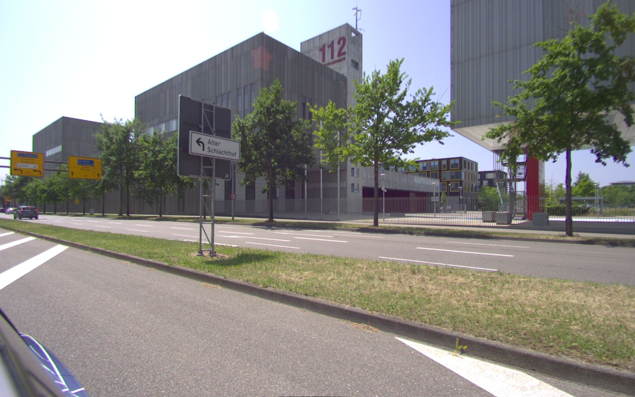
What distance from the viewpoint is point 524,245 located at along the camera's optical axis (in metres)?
13.0

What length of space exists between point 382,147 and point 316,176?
119 feet

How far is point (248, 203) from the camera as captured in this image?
4021cm

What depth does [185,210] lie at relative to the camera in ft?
164

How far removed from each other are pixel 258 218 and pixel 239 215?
391 centimetres

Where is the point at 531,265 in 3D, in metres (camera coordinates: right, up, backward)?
(5.39, -1.63, -8.10)

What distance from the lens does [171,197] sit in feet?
173

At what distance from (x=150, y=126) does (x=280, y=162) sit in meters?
42.3

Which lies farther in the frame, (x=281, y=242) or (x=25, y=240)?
(x=25, y=240)

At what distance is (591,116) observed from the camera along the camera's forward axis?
55.0 feet

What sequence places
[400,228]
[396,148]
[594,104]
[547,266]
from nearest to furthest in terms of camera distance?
1. [547,266]
2. [594,104]
3. [396,148]
4. [400,228]

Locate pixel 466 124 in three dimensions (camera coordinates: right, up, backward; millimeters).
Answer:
(11303, 5213, -24182)

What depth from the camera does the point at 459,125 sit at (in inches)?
964

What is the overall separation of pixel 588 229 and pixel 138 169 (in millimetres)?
47365

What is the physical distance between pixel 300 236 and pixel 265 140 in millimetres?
11308

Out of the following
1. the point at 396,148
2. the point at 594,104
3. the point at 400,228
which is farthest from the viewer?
the point at 400,228

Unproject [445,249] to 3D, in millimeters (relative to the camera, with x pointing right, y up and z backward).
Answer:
(4561, -1751, -11285)

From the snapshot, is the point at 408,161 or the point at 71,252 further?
the point at 408,161

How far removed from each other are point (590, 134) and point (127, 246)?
64.5 feet

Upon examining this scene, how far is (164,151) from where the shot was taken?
130 ft

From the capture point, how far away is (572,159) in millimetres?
15011

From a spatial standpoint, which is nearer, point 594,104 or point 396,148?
point 594,104

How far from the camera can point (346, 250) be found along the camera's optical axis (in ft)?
35.5
